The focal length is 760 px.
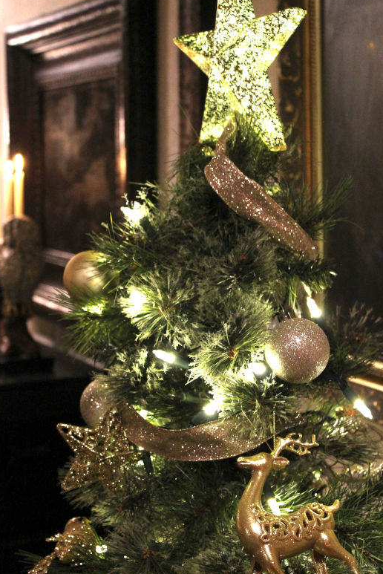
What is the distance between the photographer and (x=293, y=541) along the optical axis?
684 mm

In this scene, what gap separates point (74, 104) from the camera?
1956 millimetres

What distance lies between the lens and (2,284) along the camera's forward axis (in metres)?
1.57

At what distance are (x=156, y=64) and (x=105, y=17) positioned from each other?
0.21 m

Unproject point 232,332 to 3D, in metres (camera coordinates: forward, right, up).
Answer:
(0.76, 0.04, -0.05)

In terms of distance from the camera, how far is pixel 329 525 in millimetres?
695

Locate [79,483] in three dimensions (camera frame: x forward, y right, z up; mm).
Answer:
(848, -125, -217)

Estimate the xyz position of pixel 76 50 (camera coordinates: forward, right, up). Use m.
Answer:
(1.89, -0.29, 0.59)

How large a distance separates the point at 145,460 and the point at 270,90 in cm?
45

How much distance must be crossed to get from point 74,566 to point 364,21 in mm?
801

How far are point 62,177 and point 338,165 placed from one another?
3.63 feet

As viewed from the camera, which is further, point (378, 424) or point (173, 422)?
point (378, 424)

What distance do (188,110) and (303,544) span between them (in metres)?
0.94

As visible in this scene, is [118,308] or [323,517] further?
[118,308]

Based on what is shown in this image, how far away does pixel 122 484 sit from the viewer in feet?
2.79

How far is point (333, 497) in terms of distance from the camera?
2.63ft

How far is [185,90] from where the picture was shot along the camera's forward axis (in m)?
1.43

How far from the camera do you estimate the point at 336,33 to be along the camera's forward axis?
1.10 meters

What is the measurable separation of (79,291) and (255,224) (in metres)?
0.24

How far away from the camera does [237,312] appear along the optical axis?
2.53ft

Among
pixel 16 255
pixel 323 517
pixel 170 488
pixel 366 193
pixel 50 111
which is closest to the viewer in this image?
pixel 323 517

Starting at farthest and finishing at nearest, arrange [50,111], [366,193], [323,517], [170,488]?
[50,111], [366,193], [170,488], [323,517]

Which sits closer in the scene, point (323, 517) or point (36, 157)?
point (323, 517)
